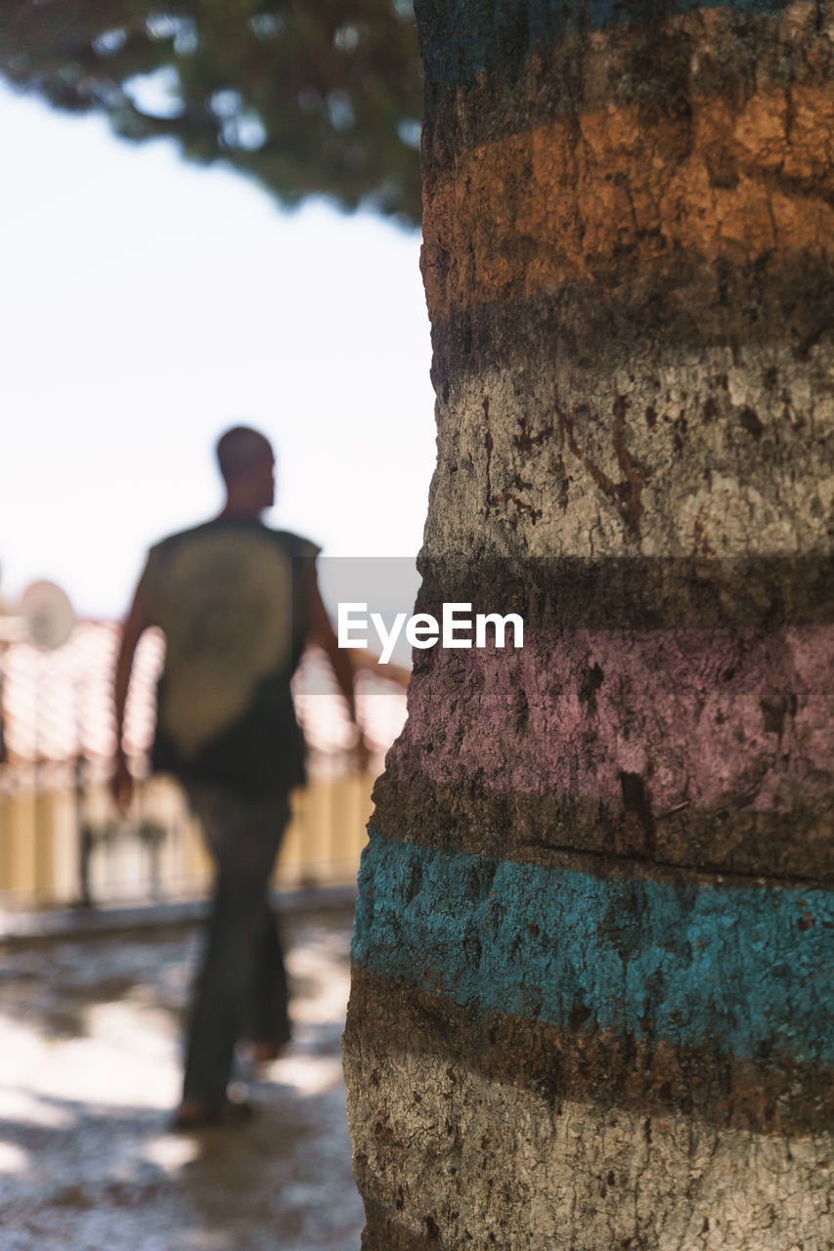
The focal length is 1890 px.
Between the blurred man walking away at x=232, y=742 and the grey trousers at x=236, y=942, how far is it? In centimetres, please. 50.6 centimetres
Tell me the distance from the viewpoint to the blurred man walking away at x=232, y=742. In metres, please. 4.746 metres
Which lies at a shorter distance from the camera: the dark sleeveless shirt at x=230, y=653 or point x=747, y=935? point x=747, y=935
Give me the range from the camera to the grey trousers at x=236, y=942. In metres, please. 4.758 metres
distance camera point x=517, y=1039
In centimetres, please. 276.0 centimetres
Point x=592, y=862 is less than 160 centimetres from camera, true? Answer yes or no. no
